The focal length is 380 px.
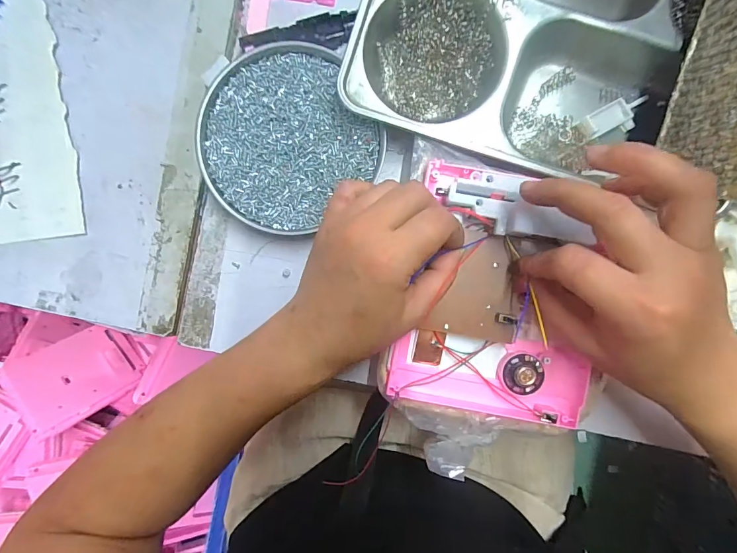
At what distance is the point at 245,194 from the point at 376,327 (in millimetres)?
147

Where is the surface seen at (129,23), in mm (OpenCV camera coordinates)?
(-185, -195, 293)

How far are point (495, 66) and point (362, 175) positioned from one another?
0.396 ft

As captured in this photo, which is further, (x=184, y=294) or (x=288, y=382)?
(x=184, y=294)

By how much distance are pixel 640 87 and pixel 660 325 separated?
0.216 m

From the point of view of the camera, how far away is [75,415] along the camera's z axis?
551 millimetres

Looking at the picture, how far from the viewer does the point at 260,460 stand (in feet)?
1.301

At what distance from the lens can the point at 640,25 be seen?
26.4cm

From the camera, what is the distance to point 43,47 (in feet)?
0.961

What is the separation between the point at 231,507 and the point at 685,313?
441 mm

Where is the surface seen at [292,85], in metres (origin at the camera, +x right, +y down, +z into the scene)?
(-0.057, -0.143, 0.284)

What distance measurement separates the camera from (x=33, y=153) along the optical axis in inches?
11.55

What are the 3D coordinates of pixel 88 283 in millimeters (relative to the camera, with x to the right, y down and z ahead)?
(-221, 5, 300)

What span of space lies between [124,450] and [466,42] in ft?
1.180

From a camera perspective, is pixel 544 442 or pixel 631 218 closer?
pixel 631 218

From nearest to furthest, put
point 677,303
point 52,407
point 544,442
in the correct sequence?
point 677,303 < point 544,442 < point 52,407

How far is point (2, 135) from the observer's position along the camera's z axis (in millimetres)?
297

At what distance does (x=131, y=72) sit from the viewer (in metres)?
0.293

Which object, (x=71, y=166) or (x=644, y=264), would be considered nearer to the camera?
(x=644, y=264)

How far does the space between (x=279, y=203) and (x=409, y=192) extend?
11.2 centimetres

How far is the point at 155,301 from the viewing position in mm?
298

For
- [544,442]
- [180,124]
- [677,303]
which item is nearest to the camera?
[677,303]

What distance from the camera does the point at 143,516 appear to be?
0.803ft
